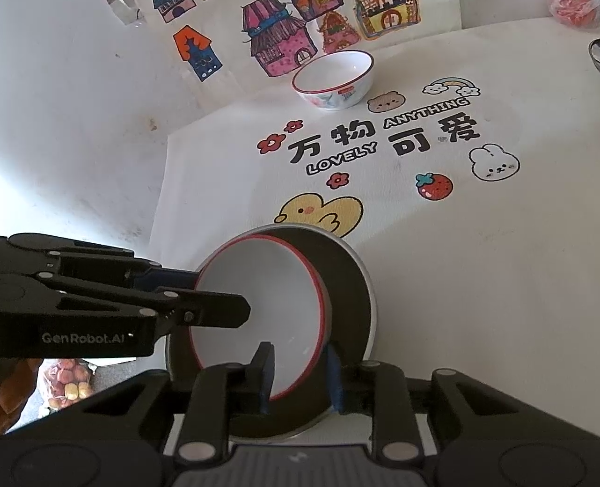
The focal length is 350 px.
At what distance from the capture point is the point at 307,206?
10.99 inches

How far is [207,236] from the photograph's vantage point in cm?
30.8

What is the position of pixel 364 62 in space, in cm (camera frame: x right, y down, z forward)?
(6.7, -19.1, 32.4)

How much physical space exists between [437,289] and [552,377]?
8.9 cm

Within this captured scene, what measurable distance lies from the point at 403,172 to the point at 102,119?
1.403ft

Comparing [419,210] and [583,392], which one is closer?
[583,392]

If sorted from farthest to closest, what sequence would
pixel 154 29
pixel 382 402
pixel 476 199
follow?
pixel 154 29 > pixel 476 199 > pixel 382 402

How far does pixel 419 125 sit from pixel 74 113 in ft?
1.523

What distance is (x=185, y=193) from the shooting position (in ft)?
1.190

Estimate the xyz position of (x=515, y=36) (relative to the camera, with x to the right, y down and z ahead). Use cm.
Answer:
(26.6, -26.5, 31.3)

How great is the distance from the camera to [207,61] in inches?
15.40

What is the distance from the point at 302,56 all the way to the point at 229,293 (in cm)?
34.9

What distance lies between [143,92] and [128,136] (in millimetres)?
82

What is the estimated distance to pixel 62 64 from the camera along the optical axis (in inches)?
13.51

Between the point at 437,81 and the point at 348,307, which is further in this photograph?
the point at 437,81

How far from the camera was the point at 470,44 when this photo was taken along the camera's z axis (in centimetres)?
33.1

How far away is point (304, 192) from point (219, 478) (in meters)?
0.257

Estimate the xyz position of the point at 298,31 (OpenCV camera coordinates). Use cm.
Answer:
(-0.1, -26.3, 37.0)

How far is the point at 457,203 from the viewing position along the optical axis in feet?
0.736

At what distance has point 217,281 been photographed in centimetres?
18.0

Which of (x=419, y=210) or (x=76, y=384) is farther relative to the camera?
(x=76, y=384)

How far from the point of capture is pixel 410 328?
19.1cm

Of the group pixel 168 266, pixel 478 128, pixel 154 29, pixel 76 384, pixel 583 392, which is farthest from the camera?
pixel 76 384
